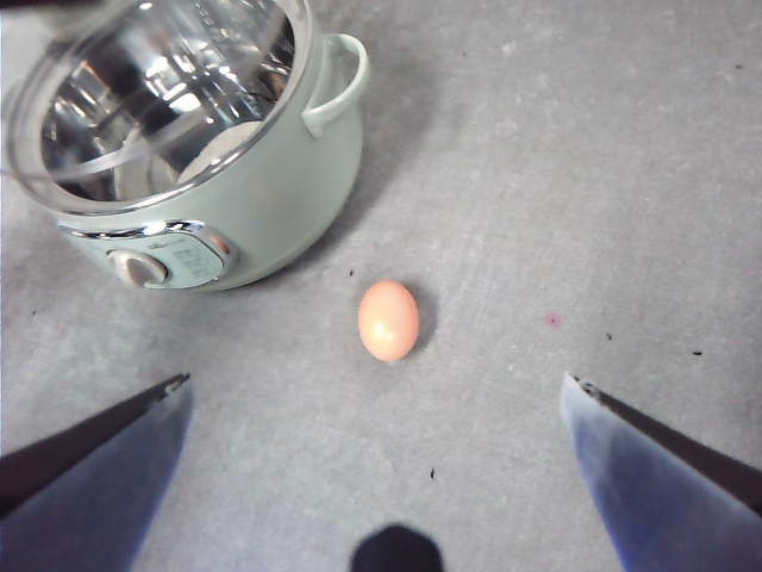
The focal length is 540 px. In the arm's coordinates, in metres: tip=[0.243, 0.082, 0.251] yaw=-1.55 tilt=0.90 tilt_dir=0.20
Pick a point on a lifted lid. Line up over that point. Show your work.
Lifted lid: at (156, 84)
Spot straight below the gripper: (469, 507)
Error right in the image ≈ -0.233 m
Error up in the image ≈ 0.324 m
Image right, in the arm's axes = (cos(yaw), sin(yaw)) = (cos(-1.55), sin(-1.55)) = (0.021, -1.000)
Image up, in the arm's axes = (-sin(yaw), cos(yaw)) = (1.000, 0.021)
Move = error right × image right + error up × image up = -0.233 × (0.021, -1.000) + 0.324 × (1.000, 0.021) = (0.319, 0.240) m
New position = tip + move = (0.243, 0.082) + (0.319, 0.240) = (0.562, 0.322) m
Length of the move = √(0.319² + 0.240²) = 0.399 m
Lined up to begin with (within 0.02 m)? 0.399 ≥ 0.02, so no
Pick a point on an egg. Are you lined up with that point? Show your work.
Egg: at (389, 319)
Spot straight below the gripper: (469, 507)
Error right in the image ≈ -0.044 m
Error up in the image ≈ 0.115 m
Image right, in the arm's axes = (cos(yaw), sin(yaw)) = (cos(-1.55), sin(-1.55)) = (0.021, -1.000)
Image up, in the arm's axes = (-sin(yaw), cos(yaw)) = (1.000, 0.021)
Move = error right × image right + error up × image up = -0.044 × (0.021, -1.000) + 0.115 × (1.000, 0.021) = (0.114, 0.046) m
New position = tip + move = (0.243, 0.082) + (0.114, 0.046) = (0.357, 0.128) m
Length of the move = √(0.114² + 0.046²) = 0.123 m
Lined up (within 0.02 m)? 0.123 ≥ 0.02, so no
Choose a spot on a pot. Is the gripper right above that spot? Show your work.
Pot: at (239, 203)
Spot straight below the gripper: (469, 507)
Error right in the image ≈ -0.129 m
Error up in the image ≈ 0.174 m
Image right, in the arm's axes = (cos(yaw), sin(yaw)) = (cos(-1.55), sin(-1.55)) = (0.021, -1.000)
Image up, in the arm's axes = (-sin(yaw), cos(yaw)) = (1.000, 0.021)
Move = error right × image right + error up × image up = -0.129 × (0.021, -1.000) + 0.174 × (1.000, 0.021) = (0.171, 0.133) m
New position = tip + move = (0.243, 0.082) + (0.171, 0.133) = (0.414, 0.215) m
Length of the move = √(0.171² + 0.133²) = 0.217 m
Lined up (within 0.02 m)? 0.217 ≥ 0.02, so no
